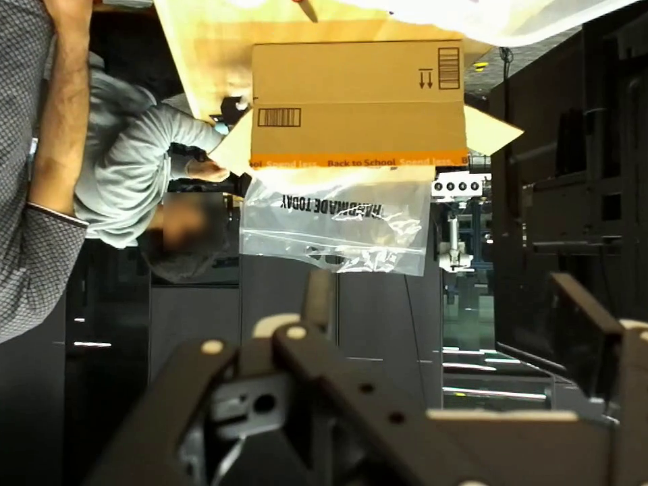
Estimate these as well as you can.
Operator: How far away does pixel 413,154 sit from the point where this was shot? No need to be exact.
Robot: That's 826 millimetres.
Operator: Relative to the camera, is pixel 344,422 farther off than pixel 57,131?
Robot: no
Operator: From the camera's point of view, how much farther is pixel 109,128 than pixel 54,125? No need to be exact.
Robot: My estimate is 445 millimetres.
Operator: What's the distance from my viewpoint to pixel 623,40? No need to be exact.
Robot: 970 millimetres, roughly.
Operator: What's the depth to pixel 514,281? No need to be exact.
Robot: It's 1416 millimetres away.
